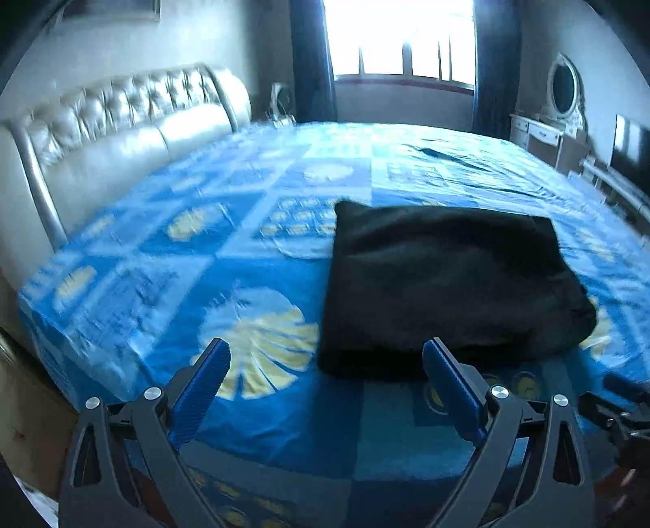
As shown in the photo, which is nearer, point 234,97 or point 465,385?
point 465,385

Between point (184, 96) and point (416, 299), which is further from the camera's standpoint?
point (184, 96)

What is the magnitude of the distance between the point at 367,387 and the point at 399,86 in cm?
348.4

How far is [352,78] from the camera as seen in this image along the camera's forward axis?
8.180 ft

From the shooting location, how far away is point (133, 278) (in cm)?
30.1

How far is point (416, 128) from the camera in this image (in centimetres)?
123.7

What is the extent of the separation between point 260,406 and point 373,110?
3412mm

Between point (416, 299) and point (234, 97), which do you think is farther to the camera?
point (234, 97)

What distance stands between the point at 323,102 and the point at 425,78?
1407 millimetres

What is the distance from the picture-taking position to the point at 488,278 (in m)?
0.20

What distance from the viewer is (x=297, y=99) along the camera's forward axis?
257.6 cm

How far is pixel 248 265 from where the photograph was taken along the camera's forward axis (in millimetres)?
303

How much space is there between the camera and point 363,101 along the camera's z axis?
104.26 inches

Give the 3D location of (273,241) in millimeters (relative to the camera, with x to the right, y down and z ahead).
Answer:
(-74, -43, 342)

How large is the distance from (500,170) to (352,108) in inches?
109.19

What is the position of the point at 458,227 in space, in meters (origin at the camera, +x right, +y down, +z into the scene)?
(0.139, -0.047, 0.233)

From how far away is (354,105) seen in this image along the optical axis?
2698mm

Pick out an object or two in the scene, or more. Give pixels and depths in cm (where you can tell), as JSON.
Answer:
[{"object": "padded cream headboard", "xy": [101, 137]}, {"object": "window", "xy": [401, 41]}, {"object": "oval mirror", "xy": [562, 106]}, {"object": "blue patterned bed sheet", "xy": [252, 260], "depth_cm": 31.1}]
